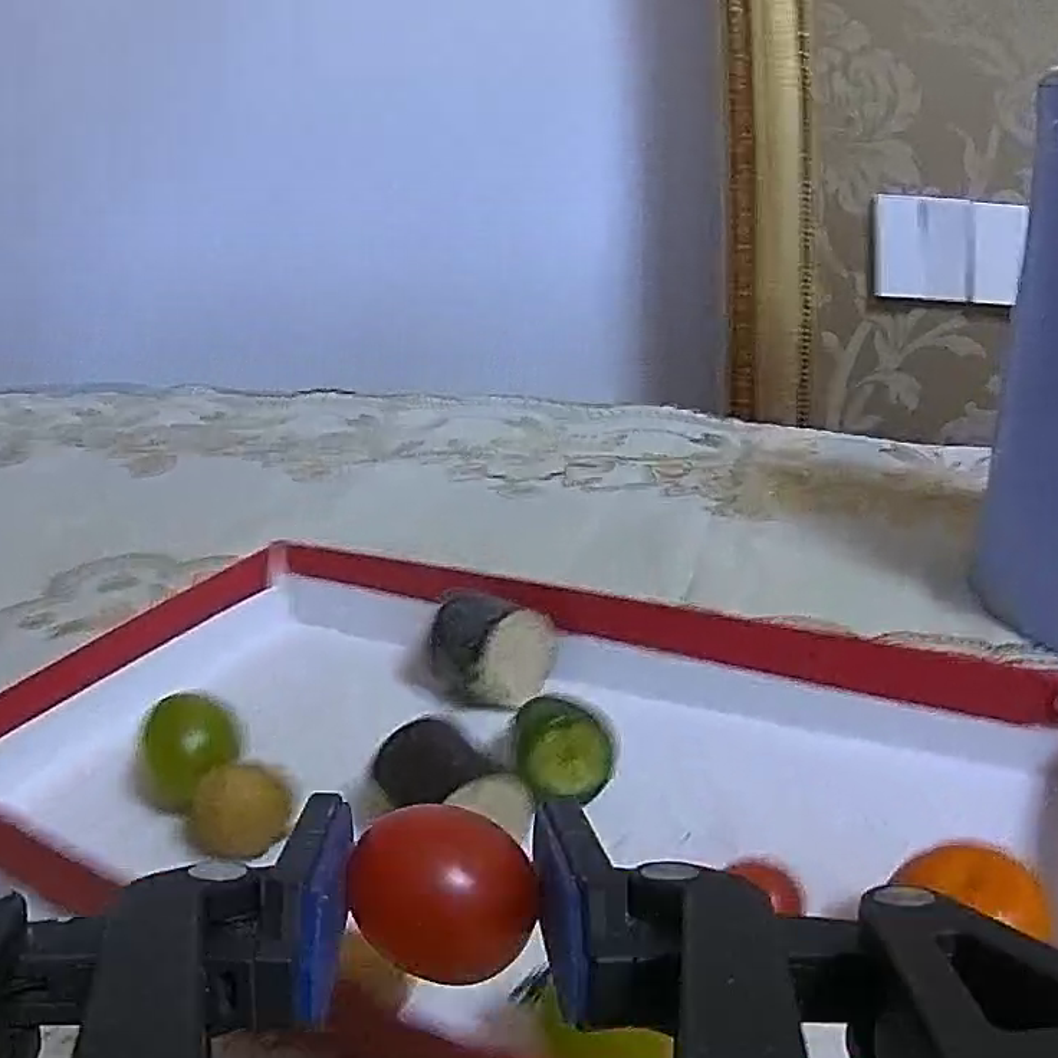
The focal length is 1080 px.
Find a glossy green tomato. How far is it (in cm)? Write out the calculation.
Location: (193, 738)
Opposite edges: (146, 780), (224, 705)
Size in the image = sqrt((224 - 146)**2 + (780 - 705)**2) = 108 px
Actual size ~ 3.3 cm
Distance from the camera = focal length * actual size / size in the image = 1080 * 3.3 / 108 = 33.0 cm
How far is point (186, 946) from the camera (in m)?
0.080
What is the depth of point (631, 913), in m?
0.099
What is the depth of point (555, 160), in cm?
97.0
